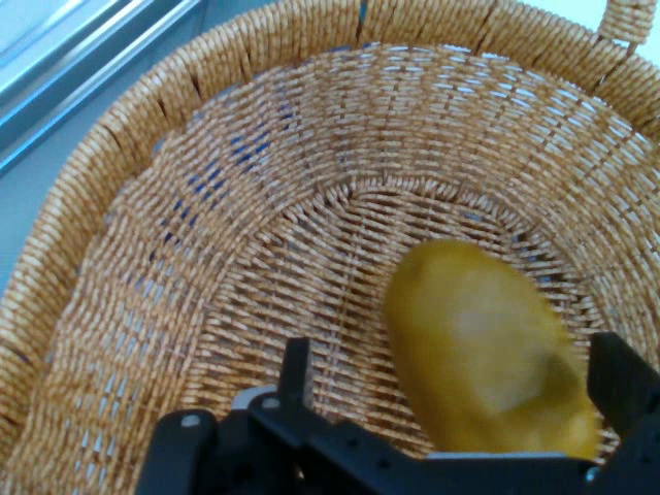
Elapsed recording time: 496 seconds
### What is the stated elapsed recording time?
The stated elapsed recording time is 496 seconds.

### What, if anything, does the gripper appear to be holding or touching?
Nothing is clearly held; a yellow, oblong item lies between its fingers.

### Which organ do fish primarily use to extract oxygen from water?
Their gills

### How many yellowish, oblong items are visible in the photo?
There is one yellowish, oblong item.

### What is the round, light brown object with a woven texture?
It is a wicker-style basket.

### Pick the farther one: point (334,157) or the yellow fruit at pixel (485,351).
point (334,157)

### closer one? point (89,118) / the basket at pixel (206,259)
the basket at pixel (206,259)

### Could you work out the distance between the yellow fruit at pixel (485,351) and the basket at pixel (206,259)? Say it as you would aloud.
one hundred fifteen millimetres

